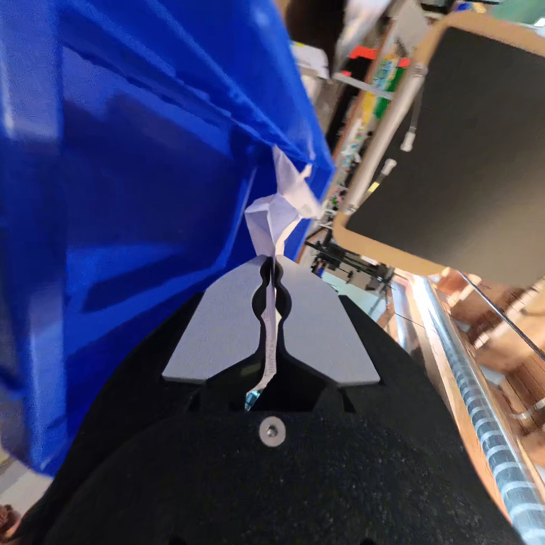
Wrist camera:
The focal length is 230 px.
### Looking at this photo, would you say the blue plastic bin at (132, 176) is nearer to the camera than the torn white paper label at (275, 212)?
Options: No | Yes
No

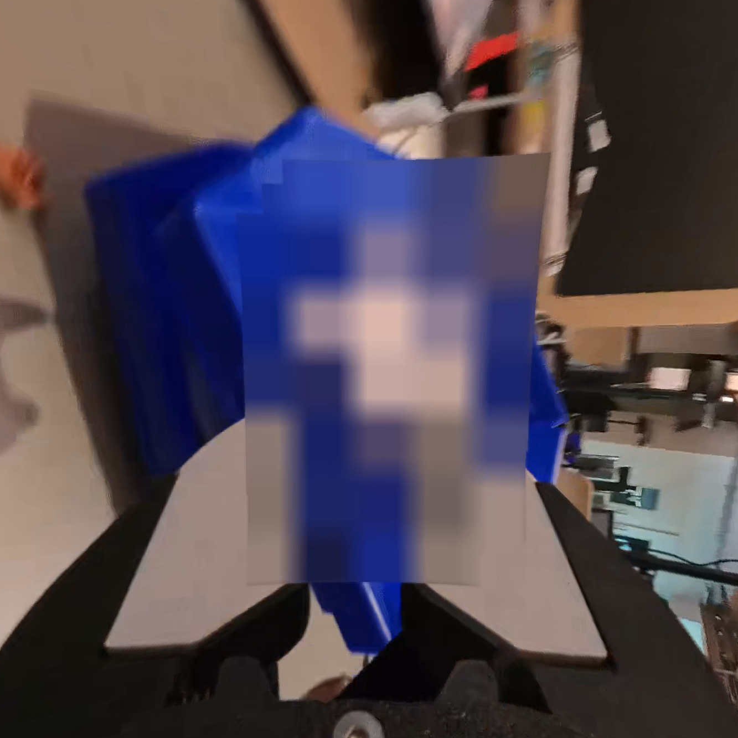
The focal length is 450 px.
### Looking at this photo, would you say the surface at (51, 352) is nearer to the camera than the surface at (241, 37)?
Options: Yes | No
Yes

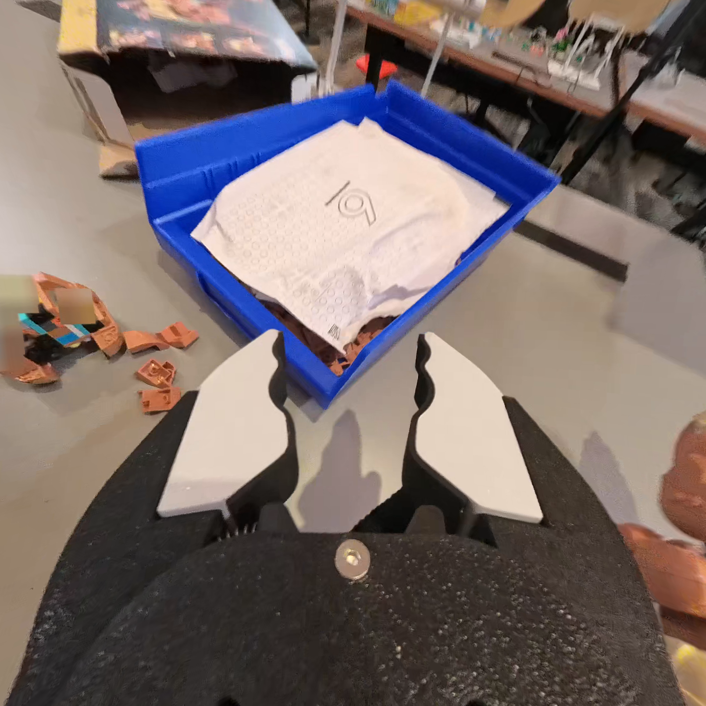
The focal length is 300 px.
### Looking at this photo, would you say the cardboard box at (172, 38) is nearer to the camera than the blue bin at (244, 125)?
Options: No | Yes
No

